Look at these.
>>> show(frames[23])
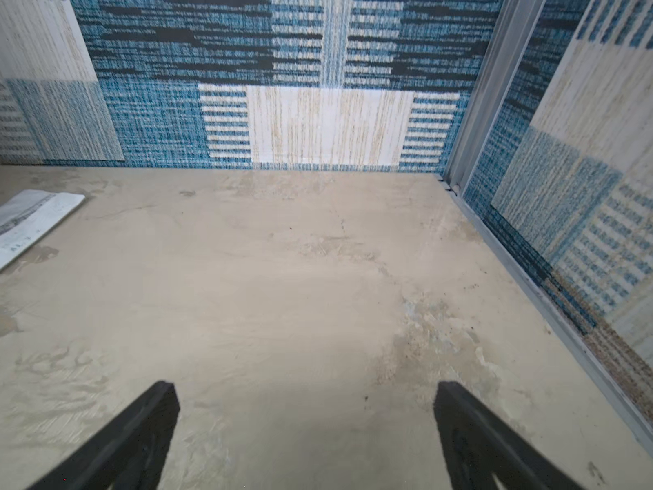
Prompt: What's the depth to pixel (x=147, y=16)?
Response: Roughly 347 mm from the viewpoint.

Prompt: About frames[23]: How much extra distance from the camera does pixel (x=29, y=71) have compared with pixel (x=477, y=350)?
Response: Depth difference is 121 mm.

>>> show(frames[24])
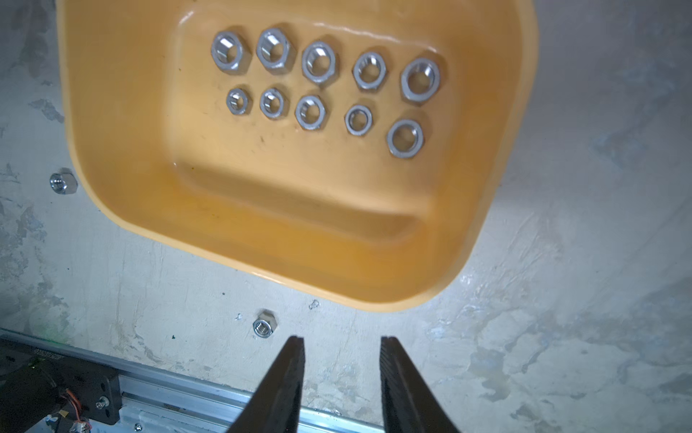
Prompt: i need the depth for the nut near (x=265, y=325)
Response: Its depth is about 229 mm.

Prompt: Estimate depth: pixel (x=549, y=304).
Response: It's roughly 180 mm from the lens.

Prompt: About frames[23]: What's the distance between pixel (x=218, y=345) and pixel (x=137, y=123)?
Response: Best guess: 388 mm.

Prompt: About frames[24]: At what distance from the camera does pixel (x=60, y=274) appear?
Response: It's roughly 278 mm from the lens.

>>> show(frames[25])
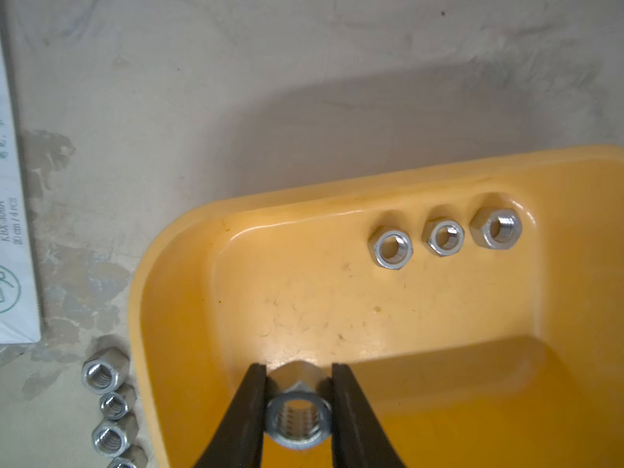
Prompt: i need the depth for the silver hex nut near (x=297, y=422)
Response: Close to 82 mm.

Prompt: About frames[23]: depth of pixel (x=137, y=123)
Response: Maybe 414 mm.

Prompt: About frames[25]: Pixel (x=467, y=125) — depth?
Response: Close to 174 mm.

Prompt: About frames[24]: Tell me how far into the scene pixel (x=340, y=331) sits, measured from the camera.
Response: Maybe 220 mm.

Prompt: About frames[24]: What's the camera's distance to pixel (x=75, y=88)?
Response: Its depth is about 149 mm.

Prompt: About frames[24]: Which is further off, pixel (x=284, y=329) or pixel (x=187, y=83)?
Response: Pixel (x=284, y=329), by depth.

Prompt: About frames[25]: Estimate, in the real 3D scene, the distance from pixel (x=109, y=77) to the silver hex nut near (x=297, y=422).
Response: They're about 202 mm apart.

